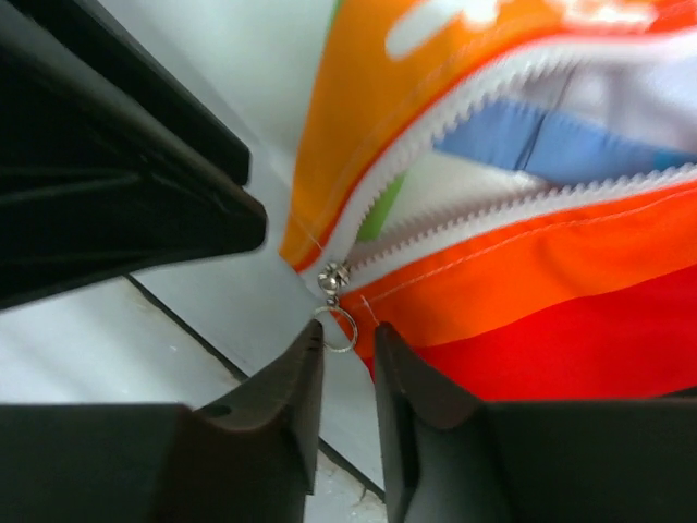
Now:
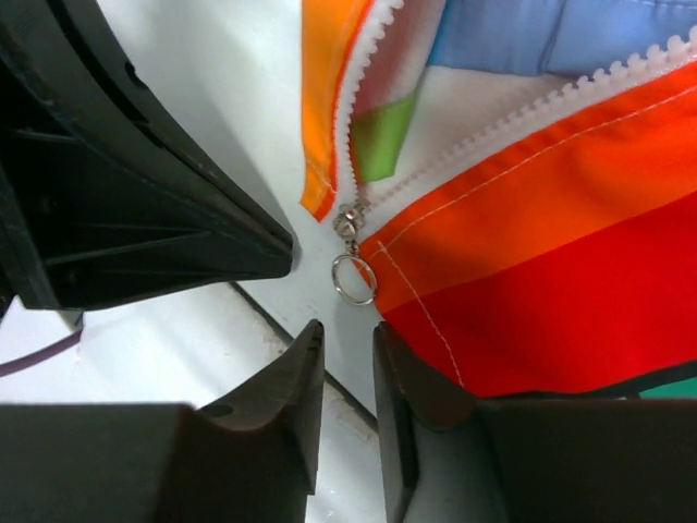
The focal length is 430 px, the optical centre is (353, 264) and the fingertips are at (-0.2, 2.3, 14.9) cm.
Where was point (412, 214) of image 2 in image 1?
[401, 275]
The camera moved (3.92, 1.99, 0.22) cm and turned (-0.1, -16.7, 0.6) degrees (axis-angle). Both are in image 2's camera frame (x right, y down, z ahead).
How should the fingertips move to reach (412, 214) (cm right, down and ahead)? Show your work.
Match in image 1: (401, 275)
Lens distortion: small
Without the rotation = (401, 275) rotated by (0.1, 16.7, -0.6) degrees = (536, 274)
Disparity in x = 536 − 412 = 124 px
Pixels from centre = 536 − 353 = 183 px
Depth = (focal length × move right − pixels from centre × move ahead) / disparity = (430 × 3.92 − 183 × 0.22) / 124 = (1685.6 − 40.26) / 124 = 1645.34 / 124 = 13.3 cm
Right of the camera = (x − centre x) × depth / focal length = (412 − 353) × 13.3 / 430 = 1.8 cm
Down from the camera = (y − centre y) × depth / focal length = (214 − 264) × 13.3 / 430 = -1.5 cm
Offset = (right, down, depth) − fingertips = (1.8, -1.5, 13.3) − (-0.2, 2.3, 14.9) = (2.0, -3.8, -1.6) cm
Would closing now pinch that exact spot? no
